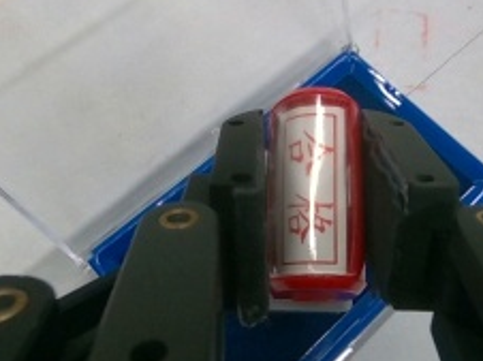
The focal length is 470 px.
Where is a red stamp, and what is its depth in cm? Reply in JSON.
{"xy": [317, 195], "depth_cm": 10.2}
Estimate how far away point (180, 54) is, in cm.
21.0
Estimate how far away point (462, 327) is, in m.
0.08
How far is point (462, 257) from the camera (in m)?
0.07
